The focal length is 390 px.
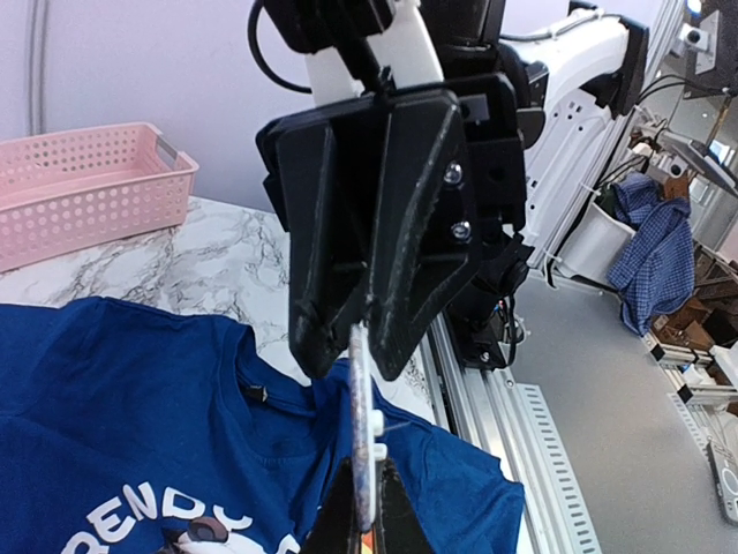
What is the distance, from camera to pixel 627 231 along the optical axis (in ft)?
2.243

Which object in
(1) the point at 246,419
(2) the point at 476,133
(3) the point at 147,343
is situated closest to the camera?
(2) the point at 476,133

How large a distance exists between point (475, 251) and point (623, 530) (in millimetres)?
420

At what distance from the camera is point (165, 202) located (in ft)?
1.464

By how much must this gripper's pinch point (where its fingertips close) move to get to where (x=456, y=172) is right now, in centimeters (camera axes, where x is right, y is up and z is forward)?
(2.7, 8.2, 2.0)

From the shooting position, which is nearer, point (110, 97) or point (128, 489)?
point (128, 489)

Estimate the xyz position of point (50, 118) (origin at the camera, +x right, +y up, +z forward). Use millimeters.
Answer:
(-575, 277, 523)

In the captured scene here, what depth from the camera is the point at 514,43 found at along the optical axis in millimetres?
257

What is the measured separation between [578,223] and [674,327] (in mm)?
2526

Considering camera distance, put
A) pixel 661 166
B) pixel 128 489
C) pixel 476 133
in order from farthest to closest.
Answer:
pixel 661 166
pixel 128 489
pixel 476 133

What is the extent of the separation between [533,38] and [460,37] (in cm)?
15.3

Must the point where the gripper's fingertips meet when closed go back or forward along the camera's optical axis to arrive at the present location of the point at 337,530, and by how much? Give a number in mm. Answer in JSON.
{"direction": "back", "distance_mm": 31}

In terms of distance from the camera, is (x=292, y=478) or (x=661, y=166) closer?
(x=292, y=478)

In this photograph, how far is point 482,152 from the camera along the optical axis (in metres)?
0.131

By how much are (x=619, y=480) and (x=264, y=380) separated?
1.401ft

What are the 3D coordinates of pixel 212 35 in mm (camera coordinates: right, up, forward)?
(-229, 353, 491)

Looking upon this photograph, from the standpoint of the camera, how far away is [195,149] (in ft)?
1.942

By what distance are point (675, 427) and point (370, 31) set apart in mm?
697

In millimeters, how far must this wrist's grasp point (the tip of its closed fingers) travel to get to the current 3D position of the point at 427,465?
243

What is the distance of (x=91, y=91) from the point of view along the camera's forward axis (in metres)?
0.511

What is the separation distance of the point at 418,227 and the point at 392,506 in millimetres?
63

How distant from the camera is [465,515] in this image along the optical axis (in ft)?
0.916

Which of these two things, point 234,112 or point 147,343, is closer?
point 147,343

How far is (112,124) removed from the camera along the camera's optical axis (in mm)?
549

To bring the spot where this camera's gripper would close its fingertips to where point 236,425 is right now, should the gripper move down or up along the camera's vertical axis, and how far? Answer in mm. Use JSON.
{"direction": "down", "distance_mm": 66}

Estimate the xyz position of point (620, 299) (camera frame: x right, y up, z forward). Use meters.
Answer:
(0.595, -0.069, 0.781)

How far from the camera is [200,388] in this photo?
305 millimetres
